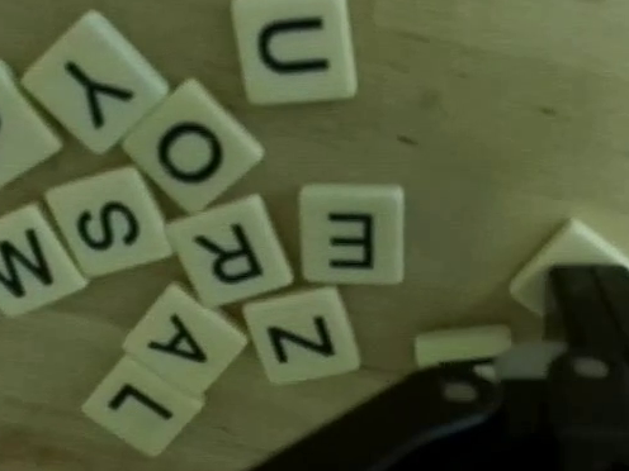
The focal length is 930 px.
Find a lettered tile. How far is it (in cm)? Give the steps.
Location: (230, 251)
Edge pixels: (184, 270), (277, 238)
Apparent span = √((277 − 184)² + (270 − 238)²) = 98 px
True span ≈ 1.9 cm
Depth = focal length × true span ÷ apparent span = 930 × 1.9 ÷ 98 = 18.0 cm
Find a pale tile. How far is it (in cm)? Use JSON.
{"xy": [575, 243], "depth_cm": 17.1}
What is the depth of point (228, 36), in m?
0.16
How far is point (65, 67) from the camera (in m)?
0.16
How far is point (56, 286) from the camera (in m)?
0.18
